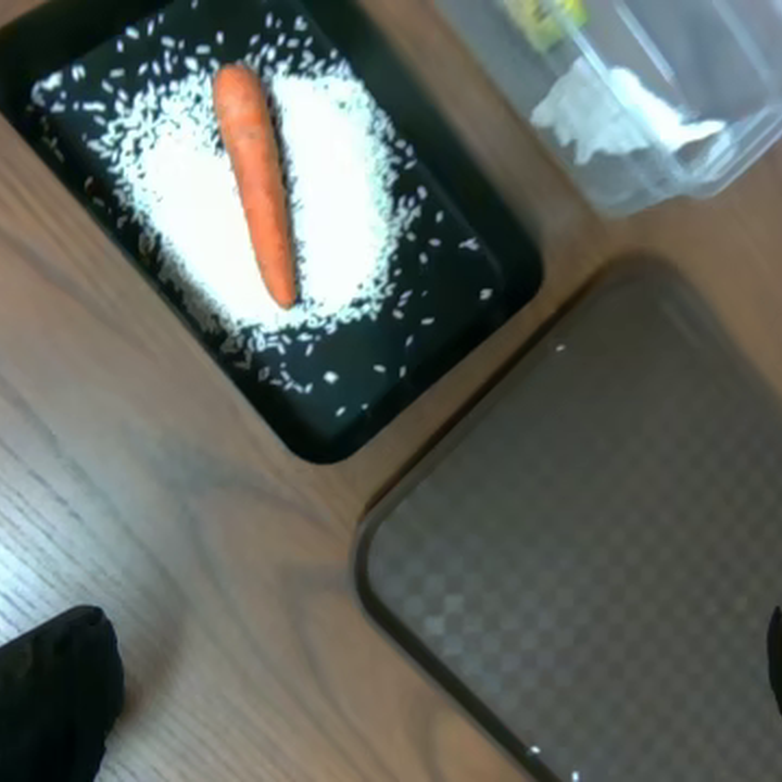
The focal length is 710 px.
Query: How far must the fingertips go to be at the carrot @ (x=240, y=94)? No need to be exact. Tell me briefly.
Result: About 0.36 m straight-line.
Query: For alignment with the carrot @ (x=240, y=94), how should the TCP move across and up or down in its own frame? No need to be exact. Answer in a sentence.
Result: You'd move 0.11 m left and 0.05 m up.
